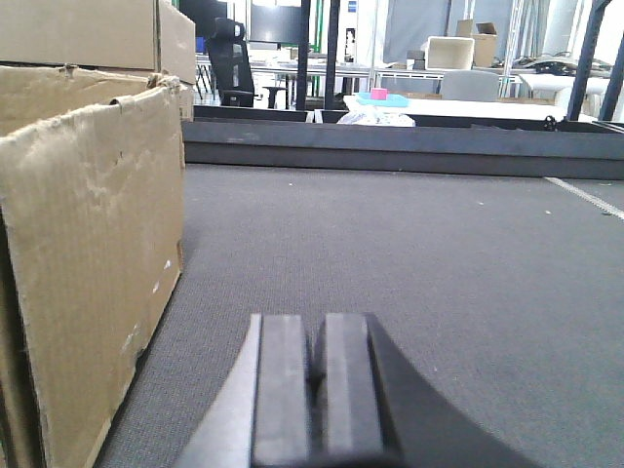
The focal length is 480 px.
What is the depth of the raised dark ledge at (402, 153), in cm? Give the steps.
Actual size ≈ 8.1 cm
Edge pixels: (402, 171), (404, 128)
Size in the image = √((404 - 402)² + (171 - 128)²) = 43 px
Depth = focal length · actual size / size in the image = 480 · 8.1 / 43 = 90.4 cm
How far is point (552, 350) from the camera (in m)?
0.401
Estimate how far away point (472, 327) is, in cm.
42.8
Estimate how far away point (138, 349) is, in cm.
34.6
